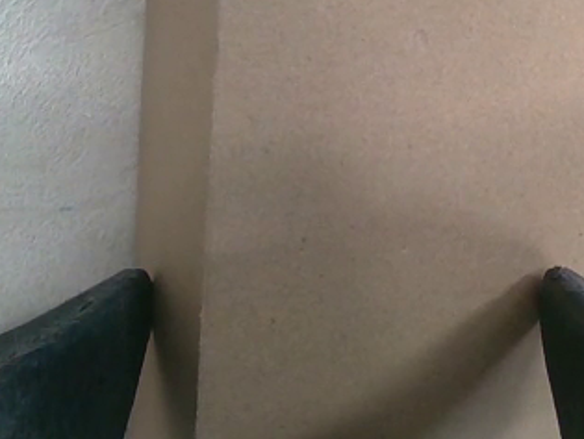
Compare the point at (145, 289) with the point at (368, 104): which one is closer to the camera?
point at (368, 104)
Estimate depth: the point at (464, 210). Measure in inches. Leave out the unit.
5.3
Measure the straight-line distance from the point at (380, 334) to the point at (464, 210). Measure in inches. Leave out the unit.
1.1
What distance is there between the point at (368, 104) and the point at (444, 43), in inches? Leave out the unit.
0.7
